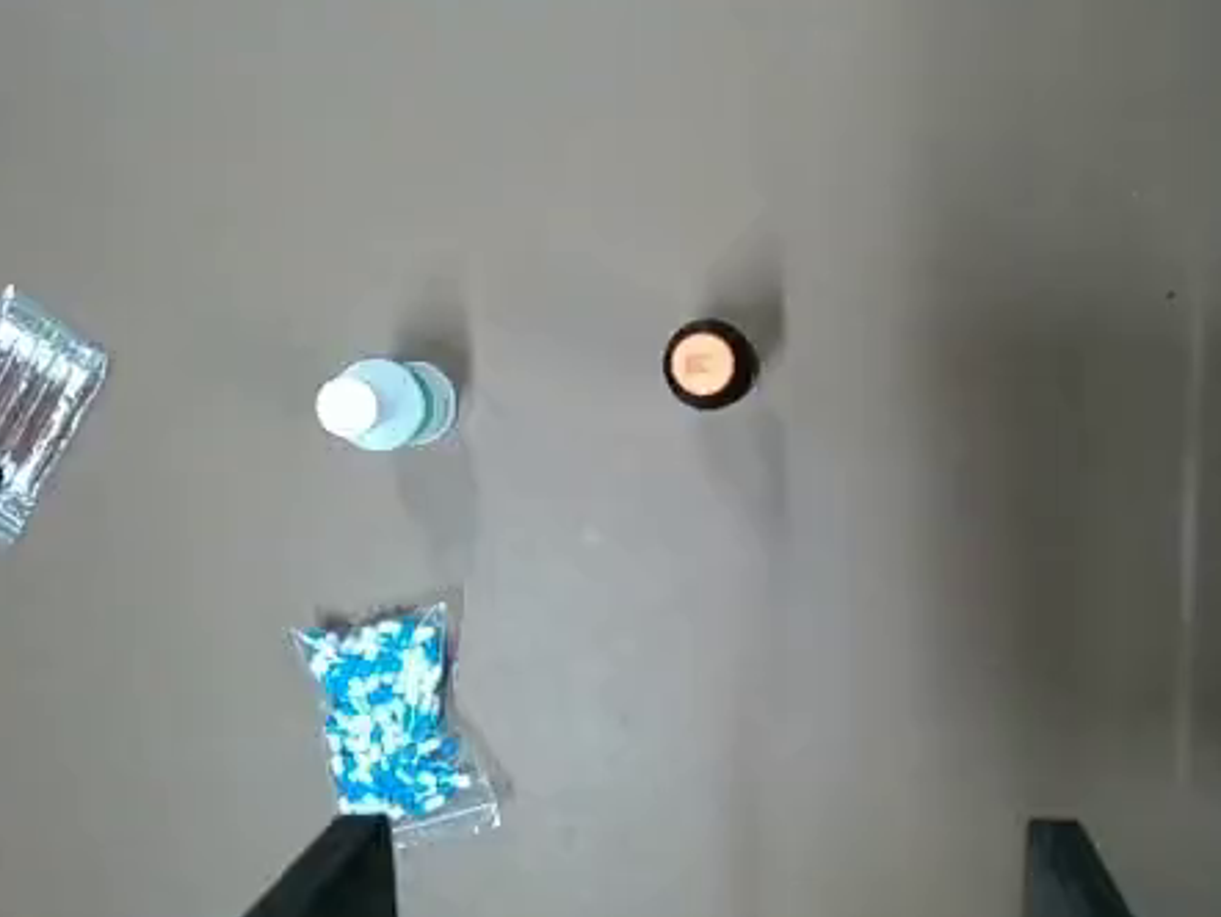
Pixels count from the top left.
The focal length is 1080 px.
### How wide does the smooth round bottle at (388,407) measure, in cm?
roughly 4.8cm

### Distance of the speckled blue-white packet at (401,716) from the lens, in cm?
roughly 61.6cm

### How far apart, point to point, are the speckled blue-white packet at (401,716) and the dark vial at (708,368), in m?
roughly 0.284m

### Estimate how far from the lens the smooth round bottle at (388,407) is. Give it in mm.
roughly 527mm

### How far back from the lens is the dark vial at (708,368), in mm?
roughly 510mm

